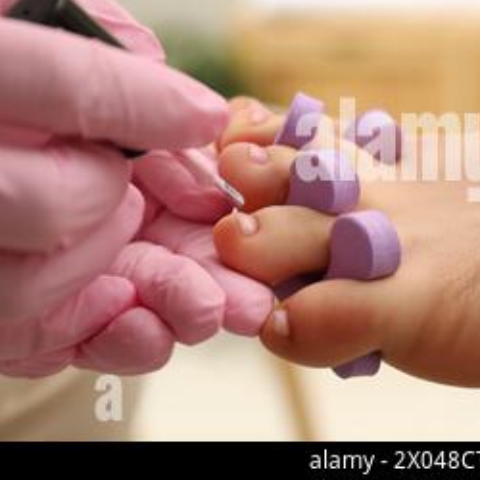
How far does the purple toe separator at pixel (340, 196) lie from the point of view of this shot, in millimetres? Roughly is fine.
Looking through the camera, the purple toe separator at pixel (340, 196) is about 464 millimeters away.
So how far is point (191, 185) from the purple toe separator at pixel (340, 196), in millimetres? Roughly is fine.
From point (191, 185) to the purple toe separator at pixel (340, 196) it is 40 millimeters.
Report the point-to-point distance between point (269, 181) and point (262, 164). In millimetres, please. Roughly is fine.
As the crow flies, point (269, 181) to point (262, 164) is 6 millimeters.
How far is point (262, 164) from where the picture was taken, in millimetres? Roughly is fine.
Point (262, 164) sits 475 millimeters from the camera.
